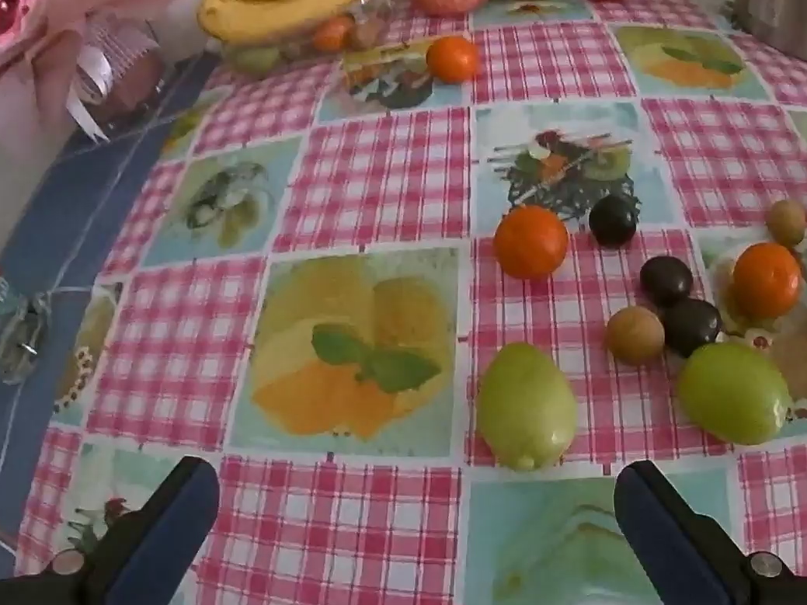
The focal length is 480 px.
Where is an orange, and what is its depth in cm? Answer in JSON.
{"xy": [530, 238], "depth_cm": 21.6}
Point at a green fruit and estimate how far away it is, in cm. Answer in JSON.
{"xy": [526, 403], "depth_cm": 17.2}
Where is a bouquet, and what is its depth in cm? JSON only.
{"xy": [39, 70], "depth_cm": 31.6}
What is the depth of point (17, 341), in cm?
29.4
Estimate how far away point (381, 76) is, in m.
0.359
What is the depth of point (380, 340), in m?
0.240
